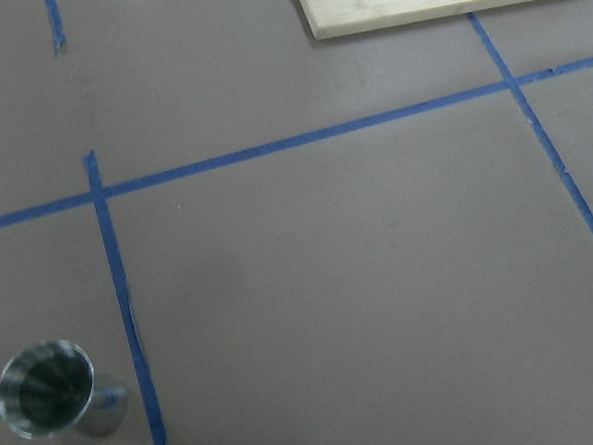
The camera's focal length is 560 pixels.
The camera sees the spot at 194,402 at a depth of 41.0 cm.
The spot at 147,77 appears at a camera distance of 51.1 cm.
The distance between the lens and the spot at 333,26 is 53.1 cm.
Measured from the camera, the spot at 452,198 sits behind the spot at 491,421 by 7.0 cm.
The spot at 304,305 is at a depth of 44.3 cm.
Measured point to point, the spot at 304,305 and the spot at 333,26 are 27.0 cm apart.
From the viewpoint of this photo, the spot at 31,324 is 42.1 cm away.
